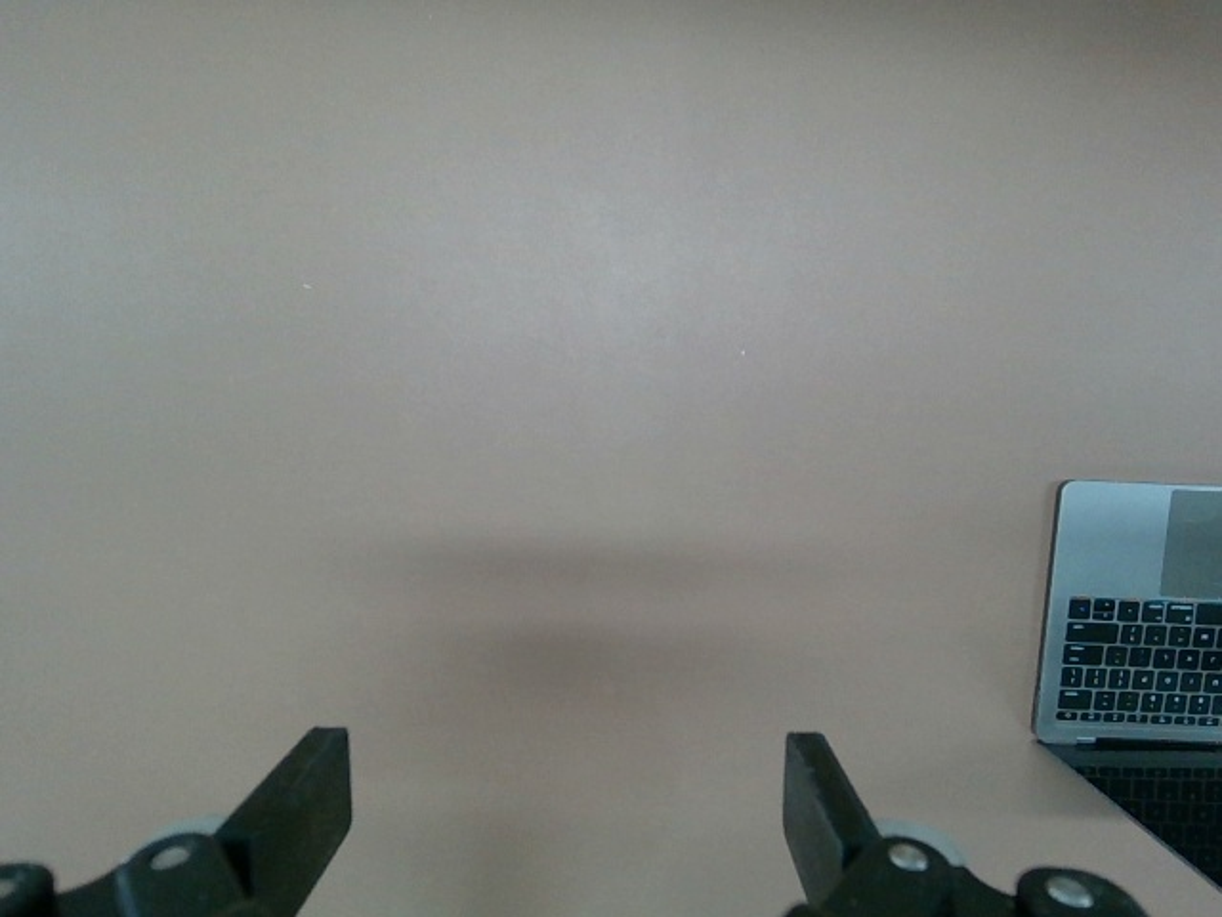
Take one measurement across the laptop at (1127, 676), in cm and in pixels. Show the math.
Physical size ≈ 26.1 cm
Edges: (1127, 484), (1127, 810)
Size in pixels = 810 - 484 = 326 px
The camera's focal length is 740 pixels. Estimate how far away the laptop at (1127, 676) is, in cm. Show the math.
Distance from the camera = focal length · physical size / size in pixels = 740 · 26.1 / 326 = 59.2 cm
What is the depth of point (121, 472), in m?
0.564
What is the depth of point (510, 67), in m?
0.532
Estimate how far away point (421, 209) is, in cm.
54.3
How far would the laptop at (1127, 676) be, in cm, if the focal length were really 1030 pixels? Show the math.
Distance from the camera = focal length · physical size / size in pixels = 1030 · 26.1 / 326 = 82.5 cm
